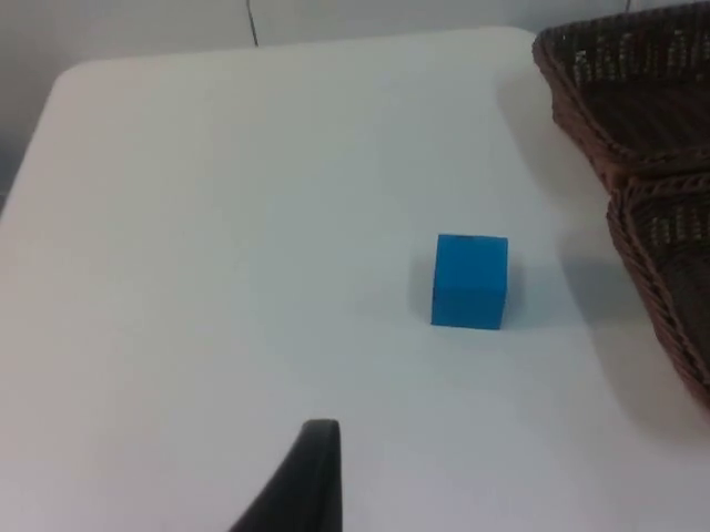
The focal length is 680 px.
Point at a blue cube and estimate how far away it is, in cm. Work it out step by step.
Location: (469, 280)
Endpoints: (466, 326), (474, 235)
Apparent span = sqrt((474 - 466)^2 + (326 - 235)^2) = 91 px
Physical span ≈ 6.6 cm
Distance from the camera = focal length * physical span / apparent span = 680 * 6.6 / 91 = 49.3 cm
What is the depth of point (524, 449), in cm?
43.2
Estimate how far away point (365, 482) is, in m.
0.42
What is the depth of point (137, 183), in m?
0.61
